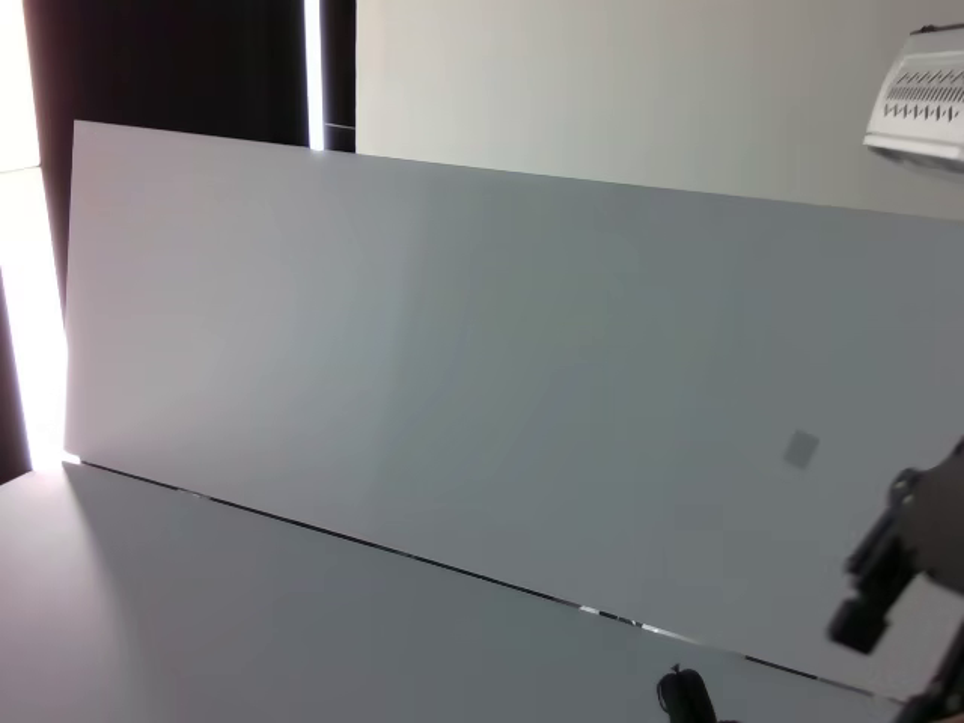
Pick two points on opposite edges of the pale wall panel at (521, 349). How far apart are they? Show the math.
True size: about 38.9 cm
Endpoints: (495, 579), (541, 177)
Apparent size = sqrt((541 - 495)^2 + (579 - 177)^2) = 405 px
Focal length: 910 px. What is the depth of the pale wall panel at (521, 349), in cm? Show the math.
Depth = focal length * true size / apparent size = 910 * 38.9 / 405 = 87.4 cm
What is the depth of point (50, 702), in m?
0.690
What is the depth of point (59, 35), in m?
2.464
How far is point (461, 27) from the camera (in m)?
2.177
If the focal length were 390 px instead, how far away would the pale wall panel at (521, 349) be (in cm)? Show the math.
Depth = focal length * true size / apparent size = 390 * 38.9 / 405 = 37.5 cm
